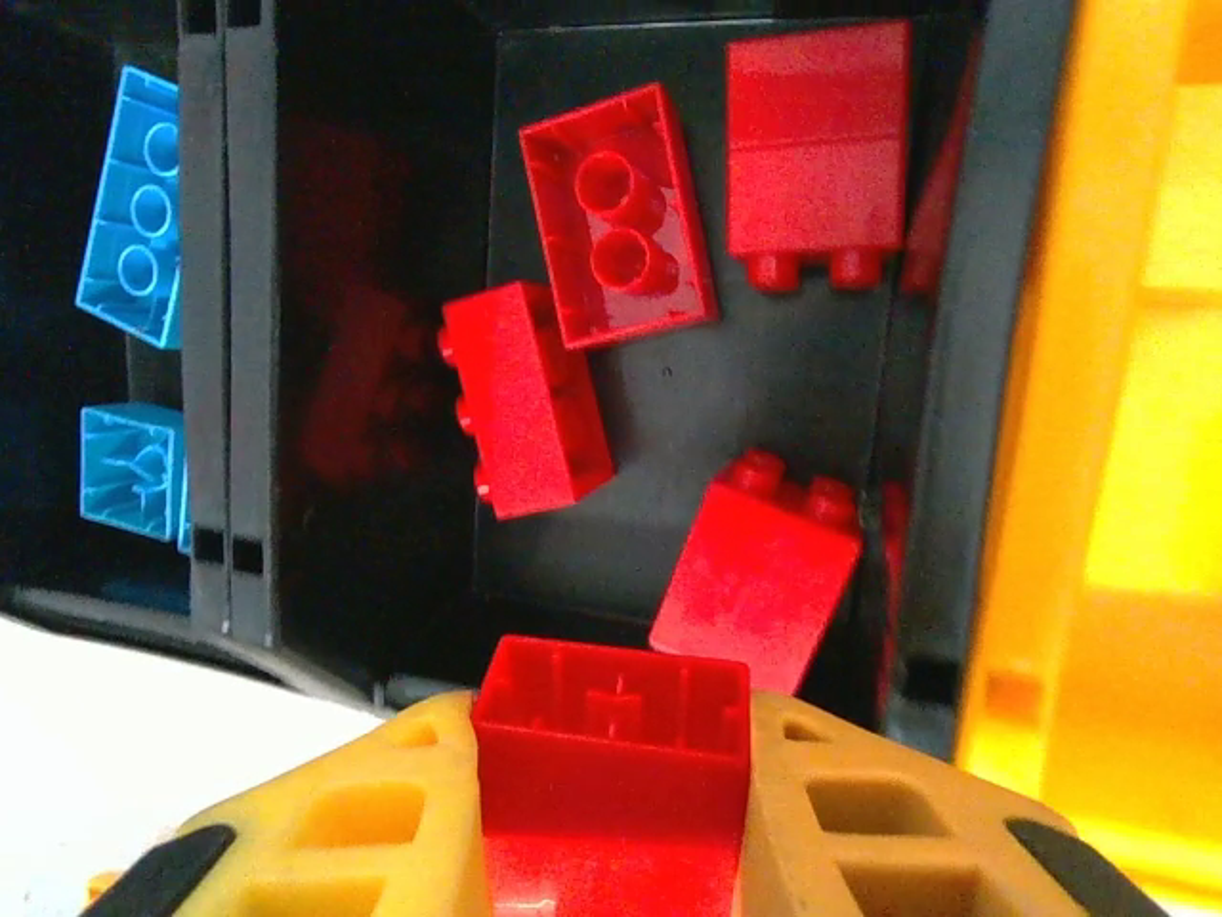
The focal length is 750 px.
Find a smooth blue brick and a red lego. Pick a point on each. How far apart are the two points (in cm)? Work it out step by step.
Smooth blue brick: pixel (134, 253), depth ≈ 19.8 cm
Red lego: pixel (816, 100), depth ≈ 13.4 cm
Gap in the image plane ≈ 16.3 cm
Depth gap = 19.8 − 13.4 = 6.4 cm
Distance = √(gap in the image plane² + depth gap²) = √(16.3² + 6.4²) = 17.5 cm
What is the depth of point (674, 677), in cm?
8.3
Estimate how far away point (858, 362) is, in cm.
16.8
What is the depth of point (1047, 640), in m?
0.10
